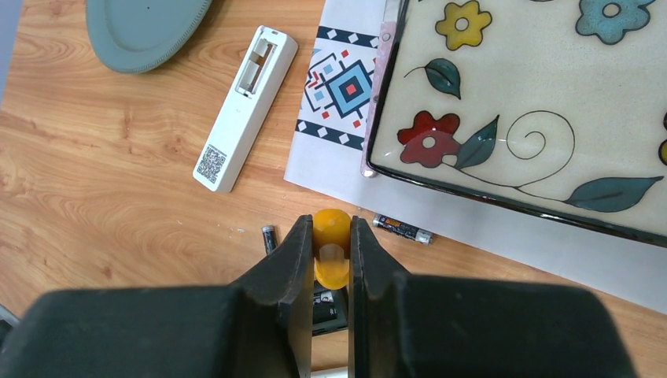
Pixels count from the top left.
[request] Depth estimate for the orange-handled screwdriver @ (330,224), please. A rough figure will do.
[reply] About 0.13 metres.
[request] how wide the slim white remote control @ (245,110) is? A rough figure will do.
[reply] About 0.04 metres.
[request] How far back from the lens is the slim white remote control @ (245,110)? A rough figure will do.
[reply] About 0.29 metres.
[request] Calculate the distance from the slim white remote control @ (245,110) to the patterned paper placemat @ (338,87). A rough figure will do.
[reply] About 0.08 metres.
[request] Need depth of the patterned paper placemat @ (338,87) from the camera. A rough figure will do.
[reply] About 0.27 metres.
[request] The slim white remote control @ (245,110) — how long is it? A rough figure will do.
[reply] About 0.15 metres.
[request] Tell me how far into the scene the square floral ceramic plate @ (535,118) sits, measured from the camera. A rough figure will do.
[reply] About 0.20 metres.
